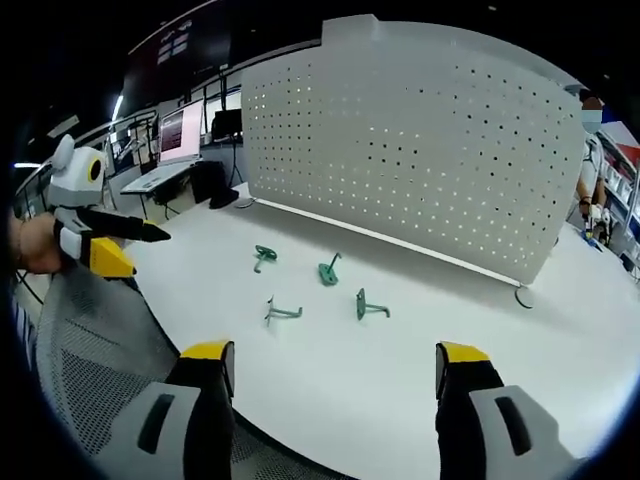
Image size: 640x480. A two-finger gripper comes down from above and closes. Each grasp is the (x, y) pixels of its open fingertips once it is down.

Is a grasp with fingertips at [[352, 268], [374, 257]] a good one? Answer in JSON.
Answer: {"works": false, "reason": "misses"}

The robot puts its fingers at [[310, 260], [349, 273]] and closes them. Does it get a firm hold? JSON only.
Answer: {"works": true}

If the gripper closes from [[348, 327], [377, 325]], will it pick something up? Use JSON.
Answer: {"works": false, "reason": "slips"}

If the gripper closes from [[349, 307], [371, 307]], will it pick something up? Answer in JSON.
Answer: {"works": true}

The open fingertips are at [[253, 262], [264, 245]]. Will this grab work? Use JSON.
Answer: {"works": true}

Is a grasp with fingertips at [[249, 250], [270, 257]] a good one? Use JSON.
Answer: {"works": false, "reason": "finger_hits_object"}

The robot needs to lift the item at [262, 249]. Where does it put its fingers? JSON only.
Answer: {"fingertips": [[251, 252], [281, 257]]}

